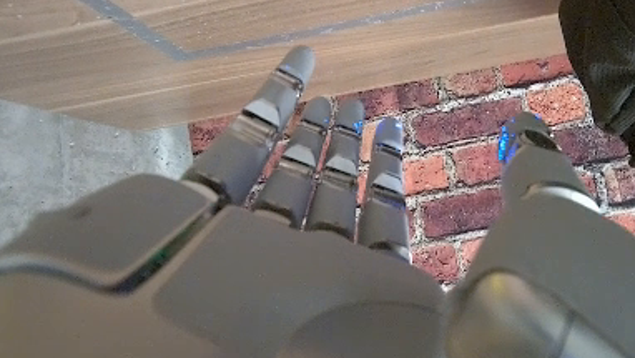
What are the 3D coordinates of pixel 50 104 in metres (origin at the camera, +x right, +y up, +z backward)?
(-0.314, 0.086, -0.484)

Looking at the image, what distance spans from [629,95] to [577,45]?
51 millimetres

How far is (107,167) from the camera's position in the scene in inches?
23.24

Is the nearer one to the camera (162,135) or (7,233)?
(7,233)

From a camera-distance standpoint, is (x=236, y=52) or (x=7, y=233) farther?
(x=7, y=233)

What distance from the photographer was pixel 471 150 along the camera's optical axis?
23.58 inches

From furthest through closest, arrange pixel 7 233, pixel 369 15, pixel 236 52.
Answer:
pixel 7 233 > pixel 236 52 > pixel 369 15

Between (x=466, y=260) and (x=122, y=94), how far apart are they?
1.806 feet

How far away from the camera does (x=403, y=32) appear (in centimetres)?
40.3

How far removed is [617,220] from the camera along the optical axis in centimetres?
53.9

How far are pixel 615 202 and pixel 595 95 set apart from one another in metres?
0.401

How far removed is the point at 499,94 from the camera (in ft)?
1.913

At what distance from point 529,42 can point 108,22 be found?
50.8 cm

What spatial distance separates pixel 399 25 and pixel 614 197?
0.455m

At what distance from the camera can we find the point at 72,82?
1.408 ft

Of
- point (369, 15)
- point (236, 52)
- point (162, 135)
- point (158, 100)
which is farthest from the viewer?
point (162, 135)

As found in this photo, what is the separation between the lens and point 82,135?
1.809ft

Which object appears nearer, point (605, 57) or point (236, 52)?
point (605, 57)

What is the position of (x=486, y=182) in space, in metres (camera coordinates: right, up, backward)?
(0.287, -0.005, -0.594)

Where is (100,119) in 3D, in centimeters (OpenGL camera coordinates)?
(-30.4, 8.2, -56.9)

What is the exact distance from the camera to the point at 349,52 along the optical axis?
44.0 centimetres

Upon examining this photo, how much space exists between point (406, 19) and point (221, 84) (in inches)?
9.93

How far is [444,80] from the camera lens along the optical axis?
23.82 inches
